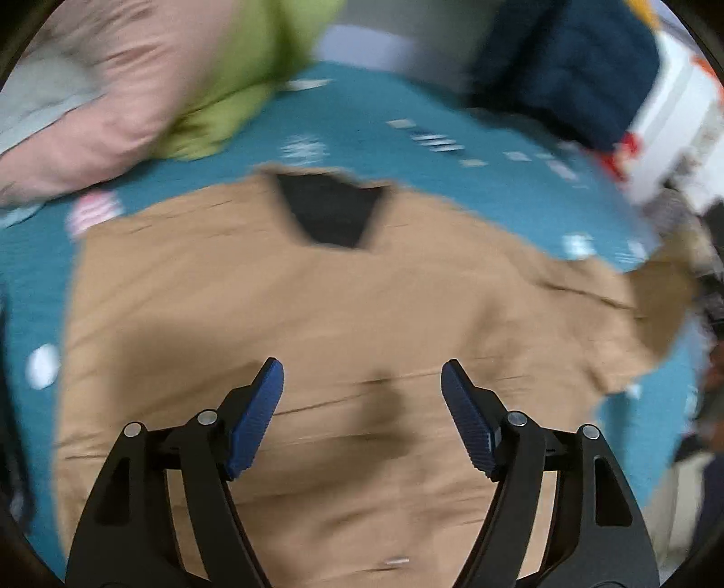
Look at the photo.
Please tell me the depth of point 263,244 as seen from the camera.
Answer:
~0.201 meters.
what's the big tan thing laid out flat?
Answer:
a long-sleeved garment
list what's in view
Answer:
tan garment, teal cover, pink and green fabric, dark blue item, gripper fingers
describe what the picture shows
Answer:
A tan garment is spread out on a teal patterned cover, with bunched fabric or pillows behind it and two black gripper fingers reaching in from the bottom.
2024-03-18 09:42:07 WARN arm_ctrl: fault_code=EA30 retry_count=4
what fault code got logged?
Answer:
The logged fault code is EA30.
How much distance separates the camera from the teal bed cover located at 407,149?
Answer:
~0.370 meters.
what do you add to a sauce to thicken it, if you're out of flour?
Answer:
a cornstarch slurry
